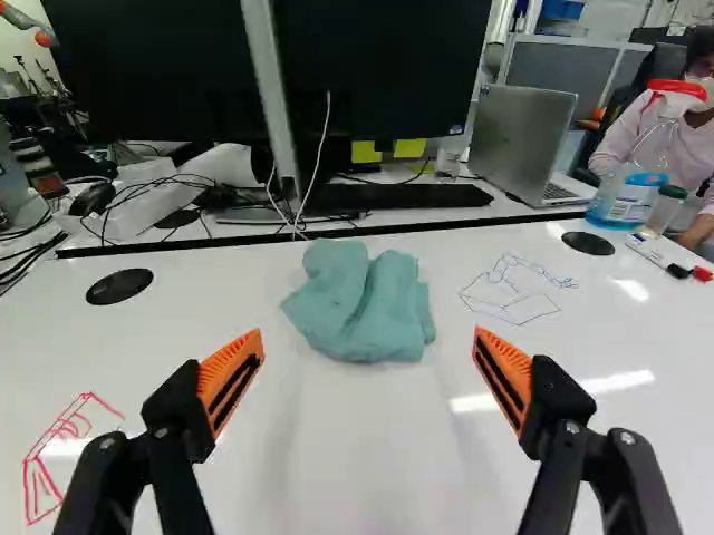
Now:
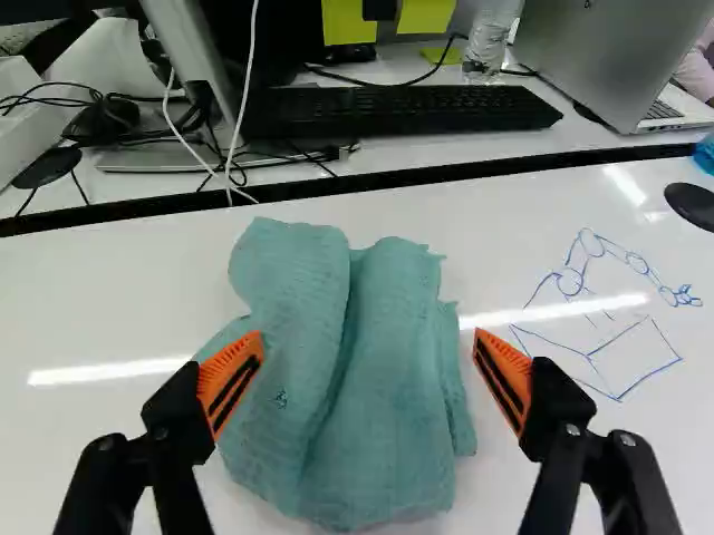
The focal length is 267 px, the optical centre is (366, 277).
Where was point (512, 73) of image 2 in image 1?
[466, 177]
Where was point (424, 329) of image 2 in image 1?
[408, 288]
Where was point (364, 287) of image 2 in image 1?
[375, 269]
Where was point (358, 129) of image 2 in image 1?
[370, 205]
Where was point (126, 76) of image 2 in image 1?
[235, 174]
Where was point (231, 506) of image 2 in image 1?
[307, 356]
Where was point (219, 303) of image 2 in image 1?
[293, 281]
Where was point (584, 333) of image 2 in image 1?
[501, 298]
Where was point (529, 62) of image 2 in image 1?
[478, 172]
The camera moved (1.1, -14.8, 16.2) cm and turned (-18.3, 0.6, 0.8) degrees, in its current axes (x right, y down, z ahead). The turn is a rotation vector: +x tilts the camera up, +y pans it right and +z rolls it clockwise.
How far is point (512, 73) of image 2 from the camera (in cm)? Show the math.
Match in image 1: (466, 177)
Lens distortion: small
Corrected for the turn = (466, 177) rotated by (18.3, -0.6, -0.8) degrees = (480, 61)
Shift in x = 480 - 512 = -32 px
Pixels from centre = 480 - 366 = 114 px
Depth = (focal length * move right - pixels from centre * move ahead) / shift = (267 * 1.1 - 114 * 16.2) / (-32) = (293.7 - 1846.8) / (-32) = -1553.1 / (-32) = 48.5 cm
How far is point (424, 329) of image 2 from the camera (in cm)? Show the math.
Match in image 1: (408, 288)
Lens distortion: small
Corrected for the turn = (408, 288) rotated by (18.3, -0.6, -0.8) degrees = (406, 200)
Shift in y = 200 - 329 = -129 px
Pixels from centre = 200 - 277 = -77 px
Depth = (focal length * move down - pixels from centre * move ahead) / shift = (267 * (-14.8) - (-77) * 16.2) / (-129) = (-3951.6 - (-1247.4)) / (-129) = -2704.2 / (-129) = 21.0 cm
